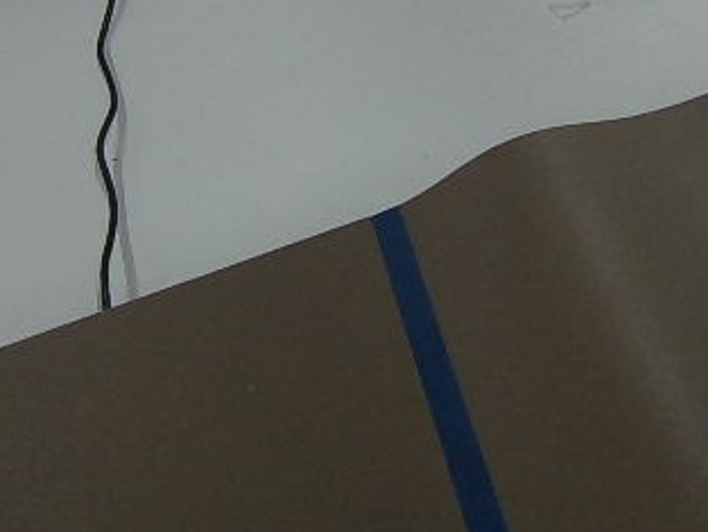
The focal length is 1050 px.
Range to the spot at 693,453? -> Approx. 27.2cm.
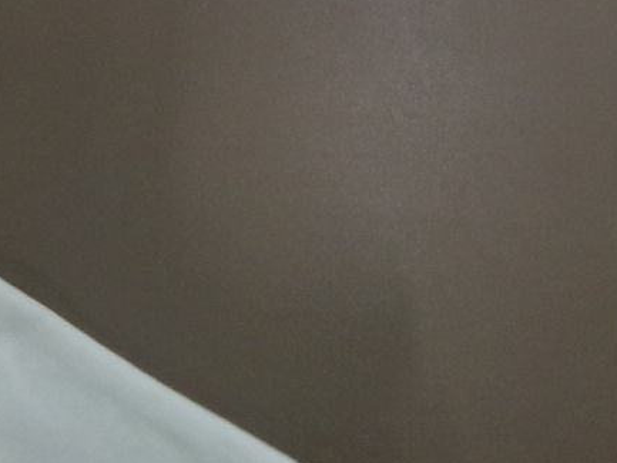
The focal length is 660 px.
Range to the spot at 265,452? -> Approx. 25.0cm.
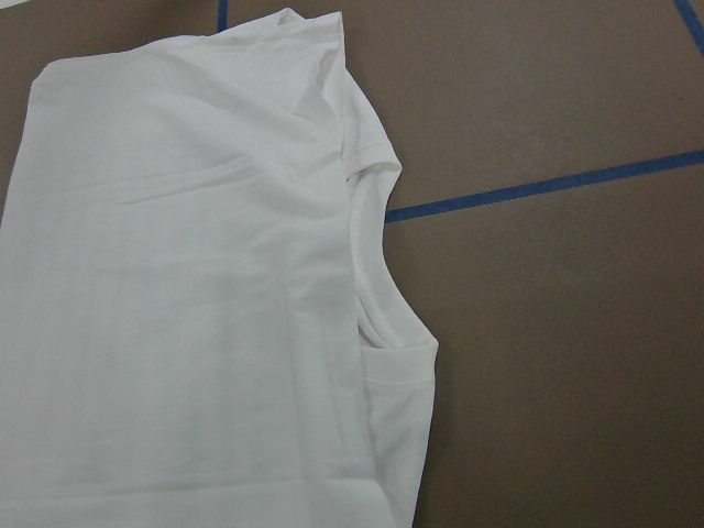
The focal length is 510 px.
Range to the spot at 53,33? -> Approx. 57.9cm.
